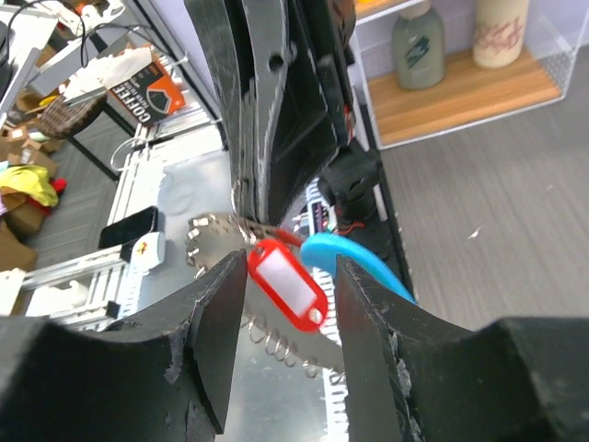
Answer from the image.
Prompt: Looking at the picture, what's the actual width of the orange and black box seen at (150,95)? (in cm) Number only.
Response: 13.8

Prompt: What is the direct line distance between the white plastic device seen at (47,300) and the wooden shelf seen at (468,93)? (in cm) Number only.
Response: 90.8

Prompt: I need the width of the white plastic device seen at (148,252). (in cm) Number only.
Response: 6.3

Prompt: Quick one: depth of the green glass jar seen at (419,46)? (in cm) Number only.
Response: 60.4

